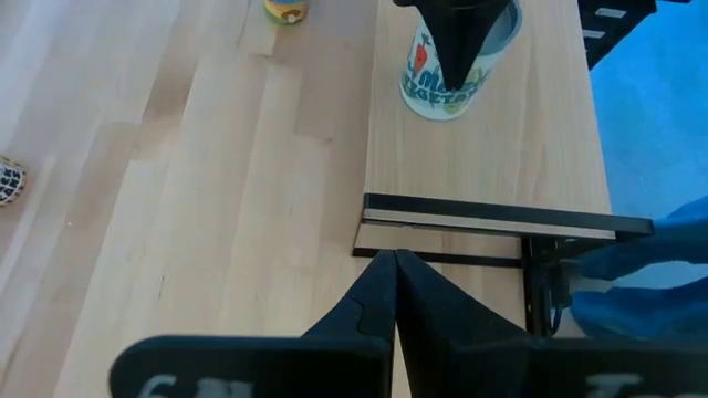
Prompt: Could you estimate how far the spot at pixel (689, 170) is from the camera? Answer in a sentence.
Response: The z-distance from the camera to the spot at pixel (689, 170) is 141.1 centimeters.

Prompt: What's the camera depth reading for the spot at pixel (635, 224)? Answer in a sentence.
Response: In camera coordinates, the spot at pixel (635, 224) has a depth of 24.7 centimeters.

Prompt: What is the true 3D distance from the spot at pixel (486, 21) to the spot at pixel (689, 170)? Answer in a sentence.
Response: A string stretched from the spot at pixel (486, 21) to the spot at pixel (689, 170) would measure 175.9 centimeters.

Prompt: how far is it the spot at pixel (410, 206) to the spot at pixel (472, 76)
Answer in a sentence.
Response: The segment joining the spot at pixel (410, 206) and the spot at pixel (472, 76) has a length of 9.4 centimeters.

Prompt: How far does the spot at pixel (559, 129) lie from the point of view of this shot? Answer in a sentence.
Response: The distance between the lens and the spot at pixel (559, 129) is 30.0 centimeters.

